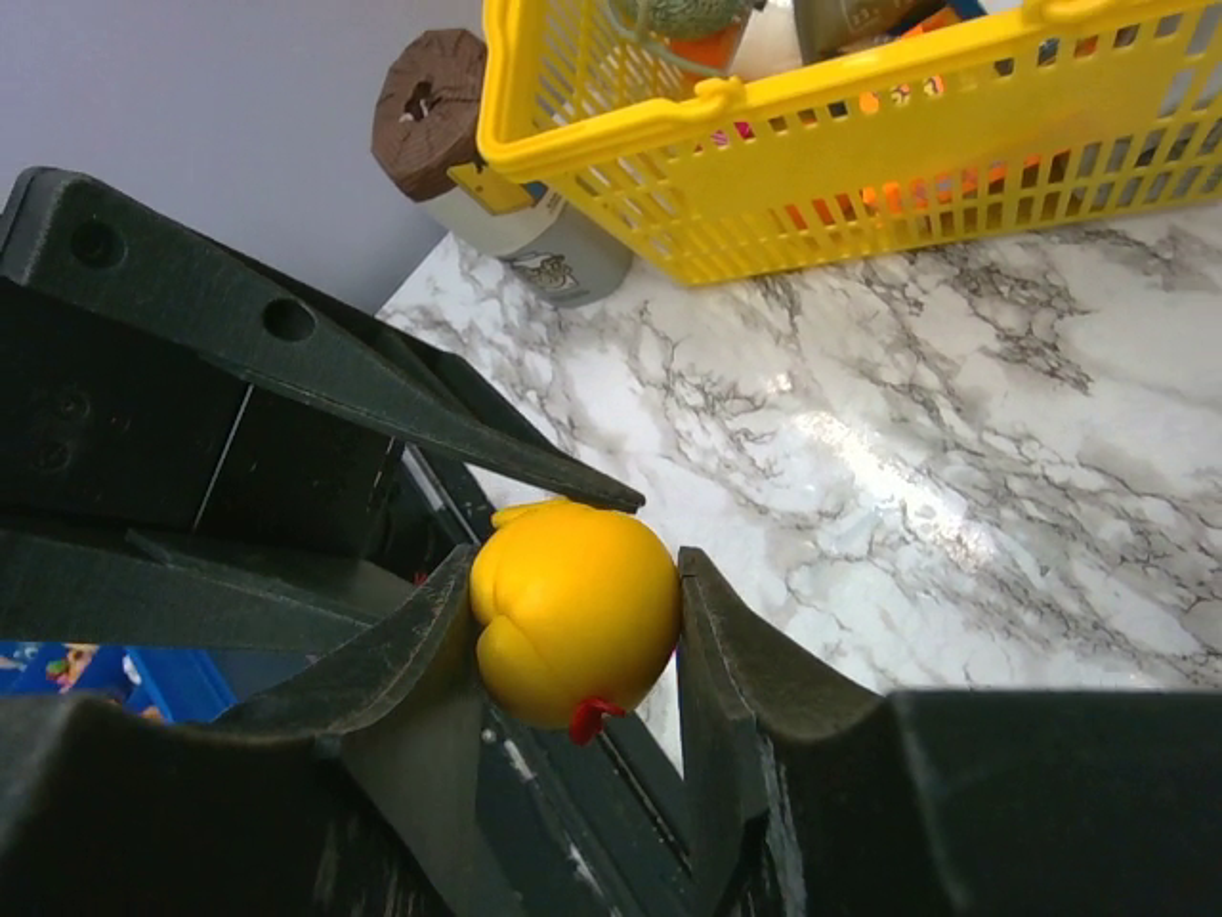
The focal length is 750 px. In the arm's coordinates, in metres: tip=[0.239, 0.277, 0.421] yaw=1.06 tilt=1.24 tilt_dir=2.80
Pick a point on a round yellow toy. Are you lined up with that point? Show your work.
Round yellow toy: pixel (573, 608)
Spot straight below the gripper: (585, 561)
Error right in the image ≈ 0.014 m
Error up in the image ≈ -0.014 m
Image right, in the arm's axes = (cos(yaw), sin(yaw)) = (cos(1.06), sin(1.06)) = (0.489, 0.872)
Image up, in the arm's axes = (-sin(yaw), cos(yaw)) = (-0.872, 0.489)
Move = error right × image right + error up × image up = 0.014 × (0.489, 0.872) + (-0.014) × (-0.872, 0.489) = (0.019, 0.005) m
Goal = tip + move = (0.239, 0.277) + (0.019, 0.005) = (0.258, 0.282) m
Length of the move = √(0.019² + 0.005²) = 0.01965 m
Lined up (within 0.02 m)? 0.01965 < 0.02, so yes
